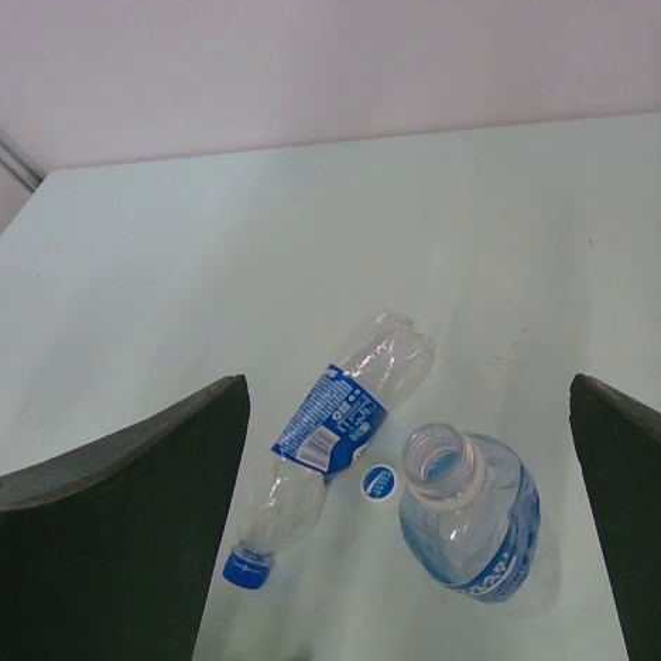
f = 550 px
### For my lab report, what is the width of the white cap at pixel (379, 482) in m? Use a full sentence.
Edge to edge, the white cap at pixel (379, 482) spans 0.027 m.

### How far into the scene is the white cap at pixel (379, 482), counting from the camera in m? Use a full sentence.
In camera coordinates, the white cap at pixel (379, 482) has a depth of 0.413 m.

